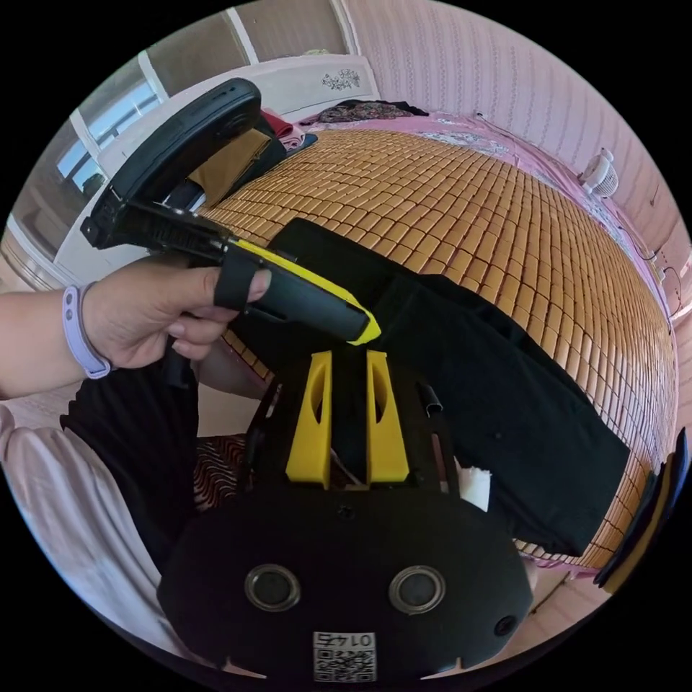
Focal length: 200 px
Let me know whether point (x=422, y=460) is farther from the camera than 15cm.
no
Let me know whether point (x=307, y=481) is farther from the camera than 8.8cm.
no
Let me know whether point (x=466, y=279) is farther from the camera than 49cm.
no
Let me know whether point (x=456, y=361) is farther from the camera than 40cm.
no
Let me know whether point (x=272, y=466) is farther from the camera than 3.1cm.
yes
Let me know whether point (x=243, y=336) is farther from the camera than 10cm.
yes
What's the distance from my viewpoint to point (x=308, y=424)? Round it.
about 7cm
